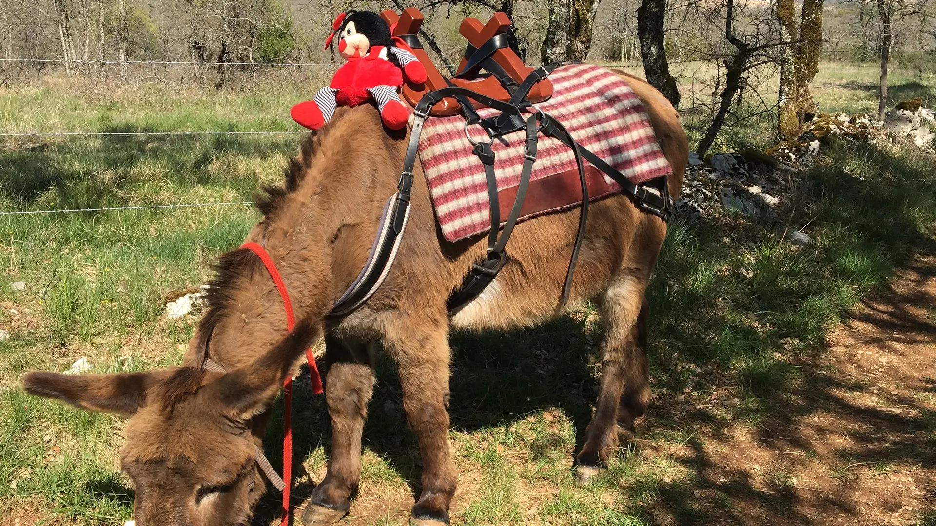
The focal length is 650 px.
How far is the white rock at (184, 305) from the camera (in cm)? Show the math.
Opposite edges: (165, 311), (203, 299)
Real size ≈ 26.5 cm
Size in pixels = √((203 − 165)² + (311 − 299)²) = 40 px
Distance = focal length × real size / size in pixels = 650 × 26.5 / 40 = 430.6 cm
